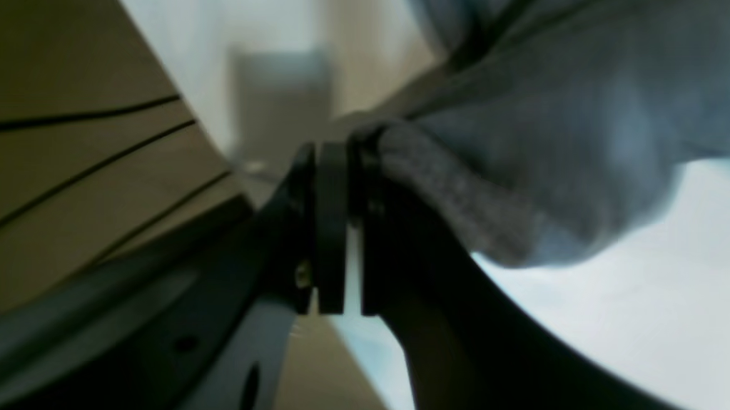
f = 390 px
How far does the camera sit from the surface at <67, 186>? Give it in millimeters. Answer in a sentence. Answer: In camera coordinates, the surface at <67, 186> has a depth of 1040 mm.
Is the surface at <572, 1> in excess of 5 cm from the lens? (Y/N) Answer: Y
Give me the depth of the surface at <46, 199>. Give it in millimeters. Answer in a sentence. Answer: From where the picture was taken, the surface at <46, 199> is about 1067 mm away.
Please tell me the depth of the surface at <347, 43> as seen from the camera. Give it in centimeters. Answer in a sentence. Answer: Relative to the camera, the surface at <347, 43> sits at a depth of 12.9 cm.
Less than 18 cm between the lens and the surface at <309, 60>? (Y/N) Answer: Y
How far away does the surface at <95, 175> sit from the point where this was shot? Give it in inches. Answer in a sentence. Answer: From the lens, the surface at <95, 175> is about 39.8 in away.
